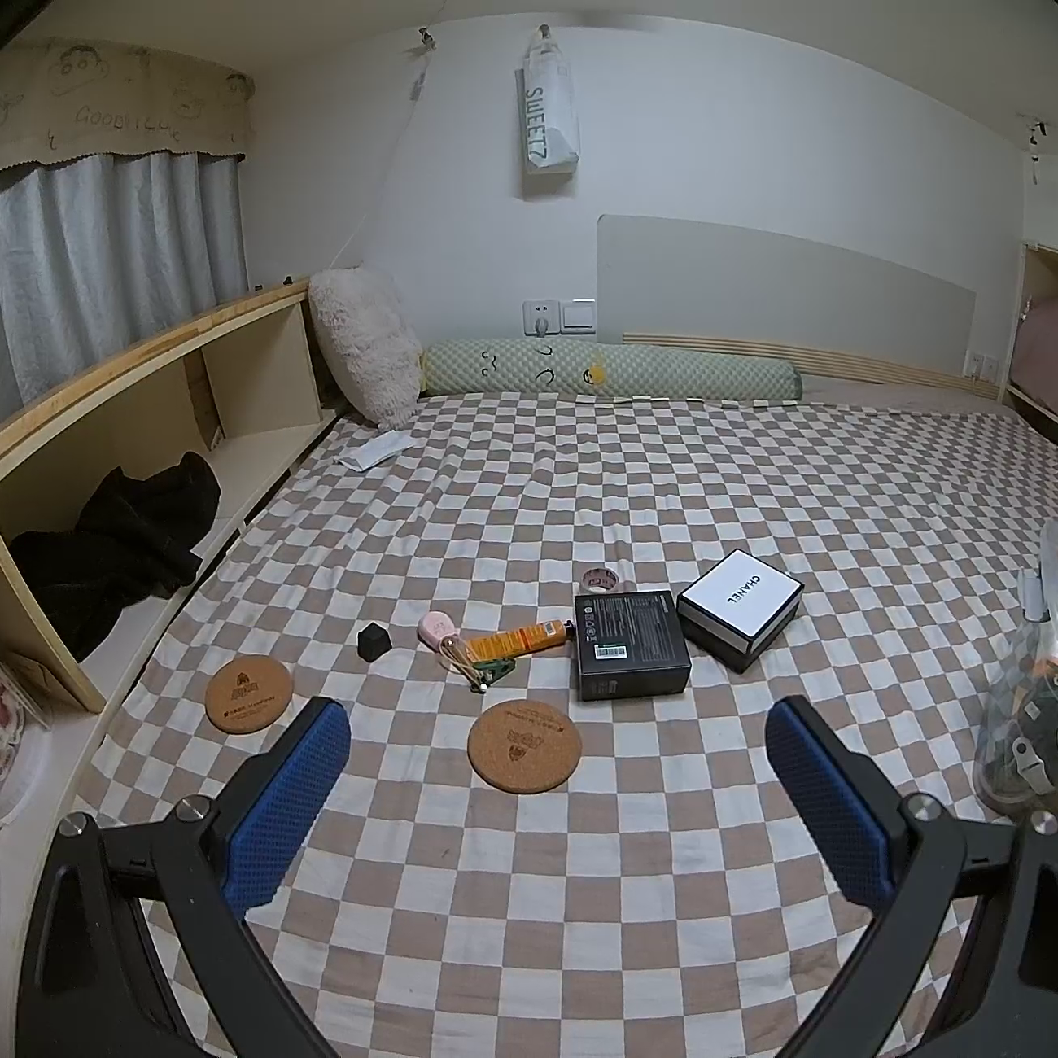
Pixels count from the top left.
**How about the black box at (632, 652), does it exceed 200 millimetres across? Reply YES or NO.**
NO

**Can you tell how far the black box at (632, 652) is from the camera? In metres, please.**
Seen from the camera, the black box at (632, 652) lies at a depth of 0.443 metres.

